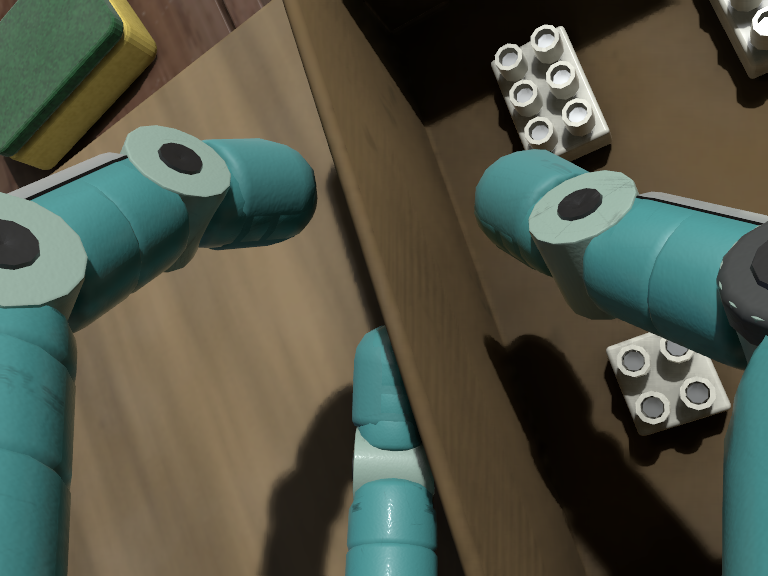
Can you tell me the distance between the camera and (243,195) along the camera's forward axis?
11.1 centimetres

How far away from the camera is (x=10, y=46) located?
0.361 m

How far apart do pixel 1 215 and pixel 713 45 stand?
152mm

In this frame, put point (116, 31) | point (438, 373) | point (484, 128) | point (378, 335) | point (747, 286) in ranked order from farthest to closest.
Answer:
1. point (116, 31)
2. point (484, 128)
3. point (378, 335)
4. point (438, 373)
5. point (747, 286)

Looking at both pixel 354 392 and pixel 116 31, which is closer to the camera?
pixel 354 392

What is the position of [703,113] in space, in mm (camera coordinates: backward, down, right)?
(-161, -40, 73)

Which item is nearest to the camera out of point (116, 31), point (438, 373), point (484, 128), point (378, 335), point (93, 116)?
point (438, 373)

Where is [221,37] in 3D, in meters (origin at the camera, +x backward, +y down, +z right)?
(-0.348, -0.123, -0.080)

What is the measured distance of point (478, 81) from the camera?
184 millimetres

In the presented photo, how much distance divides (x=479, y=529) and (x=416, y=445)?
0.036 meters

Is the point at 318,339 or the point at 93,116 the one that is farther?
the point at 93,116

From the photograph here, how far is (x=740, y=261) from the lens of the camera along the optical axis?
78mm

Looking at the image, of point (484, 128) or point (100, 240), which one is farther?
point (484, 128)

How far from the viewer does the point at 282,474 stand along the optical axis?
0.195 metres

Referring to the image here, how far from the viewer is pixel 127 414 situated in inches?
8.62

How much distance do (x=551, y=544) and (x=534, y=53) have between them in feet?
0.364

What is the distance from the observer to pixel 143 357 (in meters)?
0.219

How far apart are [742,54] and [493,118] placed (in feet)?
0.188

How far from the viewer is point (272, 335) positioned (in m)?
0.202

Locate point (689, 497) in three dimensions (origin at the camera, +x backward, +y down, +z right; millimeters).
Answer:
(-151, 45, 65)

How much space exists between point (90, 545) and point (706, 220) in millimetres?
204

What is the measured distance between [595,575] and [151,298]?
149 millimetres

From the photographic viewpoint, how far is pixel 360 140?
0.425 ft
